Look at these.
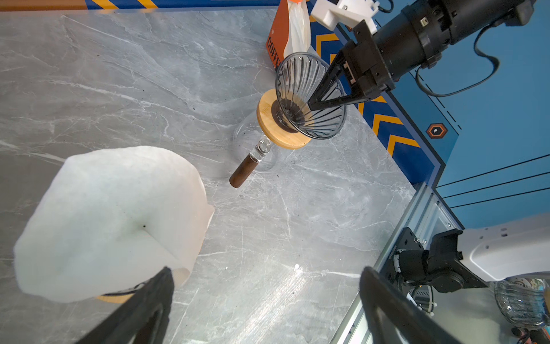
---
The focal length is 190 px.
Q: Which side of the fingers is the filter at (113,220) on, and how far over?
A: left by 5.5 inches
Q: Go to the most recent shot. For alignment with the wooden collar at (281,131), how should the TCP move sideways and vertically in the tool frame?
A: right by 0.9 inches, then up by 0.3 inches
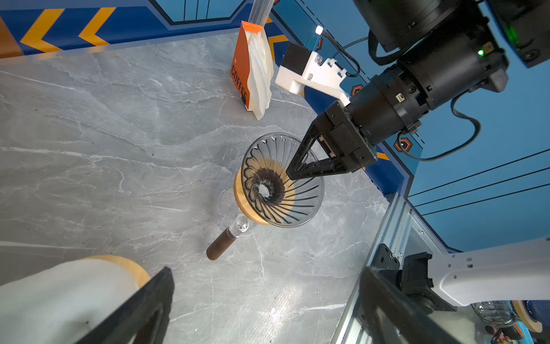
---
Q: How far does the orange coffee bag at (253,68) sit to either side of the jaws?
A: left by 1.1 inches
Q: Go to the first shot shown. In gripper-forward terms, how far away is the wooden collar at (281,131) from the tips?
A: 8.3 inches
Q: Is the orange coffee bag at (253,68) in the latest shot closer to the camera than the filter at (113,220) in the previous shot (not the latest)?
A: nope
